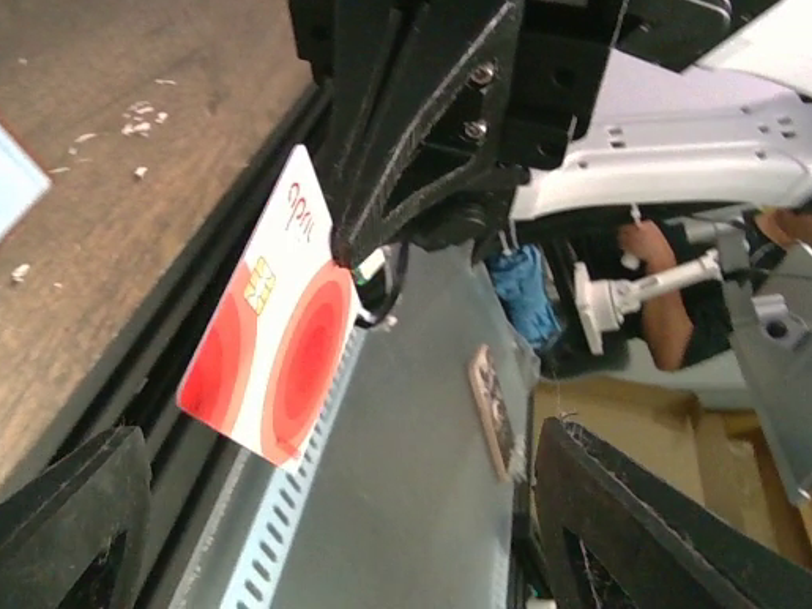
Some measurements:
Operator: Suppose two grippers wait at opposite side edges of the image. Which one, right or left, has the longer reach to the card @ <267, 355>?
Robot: right
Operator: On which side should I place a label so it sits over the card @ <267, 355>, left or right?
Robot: left
